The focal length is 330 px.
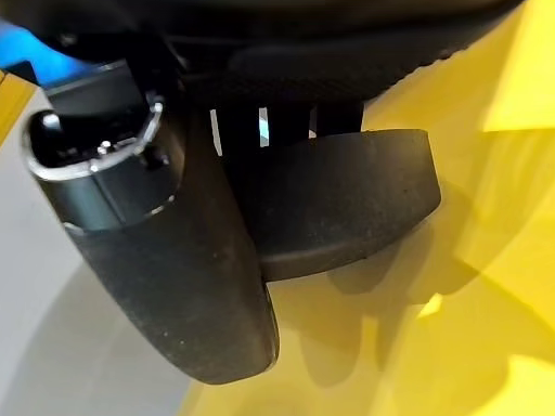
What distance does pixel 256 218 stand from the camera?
0.251 ft

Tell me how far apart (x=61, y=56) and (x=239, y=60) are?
0.089ft

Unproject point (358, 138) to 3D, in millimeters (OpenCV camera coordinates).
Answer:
(20, -18, 87)

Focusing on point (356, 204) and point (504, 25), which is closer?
point (356, 204)

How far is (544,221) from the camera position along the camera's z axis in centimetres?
11.7

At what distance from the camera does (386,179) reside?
3.50 inches

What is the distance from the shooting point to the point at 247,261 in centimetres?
6.7

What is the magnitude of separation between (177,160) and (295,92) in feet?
0.091

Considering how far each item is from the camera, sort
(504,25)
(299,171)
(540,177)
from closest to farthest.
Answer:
(299,171) → (540,177) → (504,25)

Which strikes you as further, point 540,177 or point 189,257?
point 540,177

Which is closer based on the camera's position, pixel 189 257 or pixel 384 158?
pixel 189 257

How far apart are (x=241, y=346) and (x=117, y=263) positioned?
35 millimetres

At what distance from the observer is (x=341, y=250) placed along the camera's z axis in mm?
80

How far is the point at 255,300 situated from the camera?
7.1 cm

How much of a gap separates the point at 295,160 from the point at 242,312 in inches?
1.50

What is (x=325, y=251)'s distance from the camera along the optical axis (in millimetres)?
78

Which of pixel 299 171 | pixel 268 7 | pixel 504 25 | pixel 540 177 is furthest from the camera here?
pixel 504 25

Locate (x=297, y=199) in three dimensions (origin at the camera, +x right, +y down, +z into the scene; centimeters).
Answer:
(0.5, -0.2, 7.9)

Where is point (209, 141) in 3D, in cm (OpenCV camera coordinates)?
(-1.3, -1.3, 6.4)

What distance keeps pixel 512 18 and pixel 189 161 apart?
0.199m

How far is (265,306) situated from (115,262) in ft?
0.115

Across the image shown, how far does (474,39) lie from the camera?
0.185 feet

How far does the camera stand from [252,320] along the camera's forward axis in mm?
72
